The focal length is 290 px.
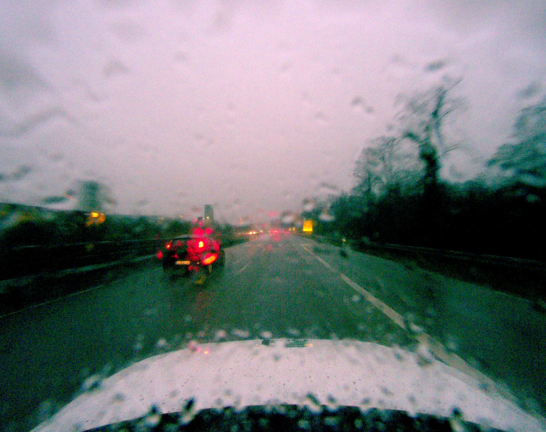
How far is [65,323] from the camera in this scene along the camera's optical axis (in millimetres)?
4716

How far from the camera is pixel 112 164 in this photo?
10.6 metres

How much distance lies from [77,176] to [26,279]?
3.68 meters

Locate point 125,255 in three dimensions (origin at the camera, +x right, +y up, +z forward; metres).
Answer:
(-5.53, -1.48, 10.91)

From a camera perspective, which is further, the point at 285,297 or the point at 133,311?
the point at 285,297

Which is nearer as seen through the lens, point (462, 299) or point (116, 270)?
point (462, 299)

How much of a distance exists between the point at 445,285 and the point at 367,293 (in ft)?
8.77

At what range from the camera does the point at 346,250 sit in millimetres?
29255

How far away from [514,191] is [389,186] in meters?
35.3

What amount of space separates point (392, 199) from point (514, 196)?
34.6 metres

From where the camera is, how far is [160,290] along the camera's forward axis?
8.49 m

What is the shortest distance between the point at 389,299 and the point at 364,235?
34929 mm

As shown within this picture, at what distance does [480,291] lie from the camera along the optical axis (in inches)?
276

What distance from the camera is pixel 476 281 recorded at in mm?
8236

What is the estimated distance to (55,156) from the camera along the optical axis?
994cm

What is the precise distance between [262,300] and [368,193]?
195ft

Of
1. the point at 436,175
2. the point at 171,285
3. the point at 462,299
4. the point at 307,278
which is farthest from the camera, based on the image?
the point at 436,175

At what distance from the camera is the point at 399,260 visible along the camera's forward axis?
14.1 m

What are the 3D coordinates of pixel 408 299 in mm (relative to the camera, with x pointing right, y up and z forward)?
(2983, -1823, 6161)

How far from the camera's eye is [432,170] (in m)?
27.7

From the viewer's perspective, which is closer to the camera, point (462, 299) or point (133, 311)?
point (133, 311)

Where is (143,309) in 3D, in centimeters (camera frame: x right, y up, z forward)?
(-257, -185, 574)

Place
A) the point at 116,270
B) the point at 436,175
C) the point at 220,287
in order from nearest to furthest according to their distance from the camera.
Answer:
the point at 220,287
the point at 116,270
the point at 436,175
